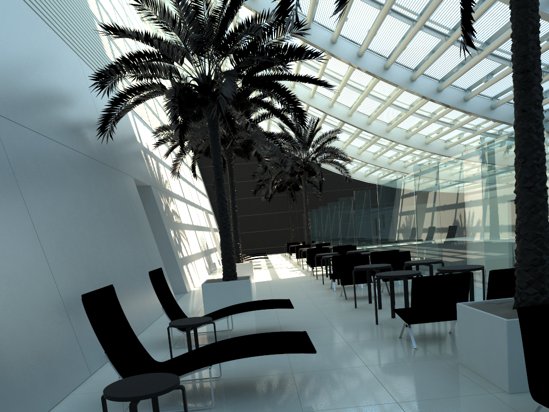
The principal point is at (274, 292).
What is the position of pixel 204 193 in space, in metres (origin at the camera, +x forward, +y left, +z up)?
(31.25, 4.68, 6.62)

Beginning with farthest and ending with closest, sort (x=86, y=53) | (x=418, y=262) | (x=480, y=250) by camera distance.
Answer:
(x=86, y=53)
(x=418, y=262)
(x=480, y=250)

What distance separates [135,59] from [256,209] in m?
25.0

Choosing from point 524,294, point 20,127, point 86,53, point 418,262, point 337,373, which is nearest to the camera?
point 524,294

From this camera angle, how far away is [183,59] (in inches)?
349

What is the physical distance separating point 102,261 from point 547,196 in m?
6.13

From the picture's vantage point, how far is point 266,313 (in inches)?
362

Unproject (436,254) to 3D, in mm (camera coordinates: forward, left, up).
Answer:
(9574, -3322, 788)

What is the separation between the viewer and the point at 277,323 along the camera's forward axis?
8061 mm

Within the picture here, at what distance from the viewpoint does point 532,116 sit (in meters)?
4.22

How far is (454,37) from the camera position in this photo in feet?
39.5

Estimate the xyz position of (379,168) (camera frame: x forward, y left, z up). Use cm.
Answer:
(2976, -671, 791)

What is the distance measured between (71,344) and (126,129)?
348 inches

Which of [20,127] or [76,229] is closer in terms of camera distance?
[20,127]

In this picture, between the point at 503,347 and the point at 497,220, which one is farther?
the point at 497,220

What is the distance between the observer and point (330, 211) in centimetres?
2065

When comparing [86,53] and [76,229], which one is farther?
[86,53]

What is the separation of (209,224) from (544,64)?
20250mm

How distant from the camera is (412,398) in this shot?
409 cm

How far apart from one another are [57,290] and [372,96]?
1632 centimetres

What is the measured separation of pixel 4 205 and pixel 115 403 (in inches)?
96.1

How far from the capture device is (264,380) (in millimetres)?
4971

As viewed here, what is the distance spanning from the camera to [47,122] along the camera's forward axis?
7005 mm
